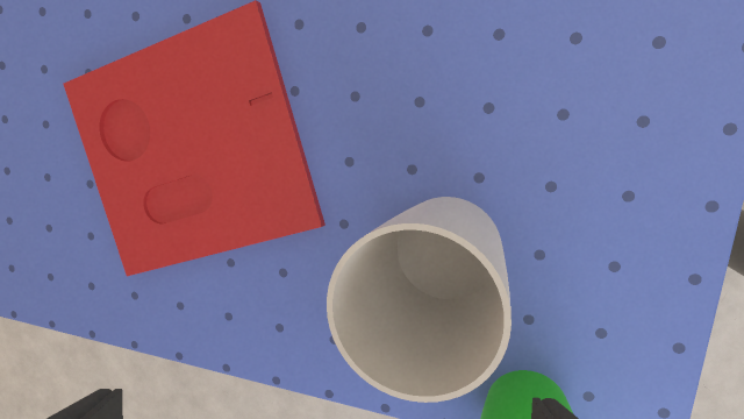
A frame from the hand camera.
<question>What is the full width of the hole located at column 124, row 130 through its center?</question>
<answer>2.1 inches</answer>
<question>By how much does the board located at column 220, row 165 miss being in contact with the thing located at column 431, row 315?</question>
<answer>2.3 inches</answer>
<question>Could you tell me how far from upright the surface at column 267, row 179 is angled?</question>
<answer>90 deg</answer>
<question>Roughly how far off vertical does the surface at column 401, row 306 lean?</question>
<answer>3 deg</answer>
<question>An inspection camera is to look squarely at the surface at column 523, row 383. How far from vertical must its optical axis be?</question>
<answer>84 deg</answer>
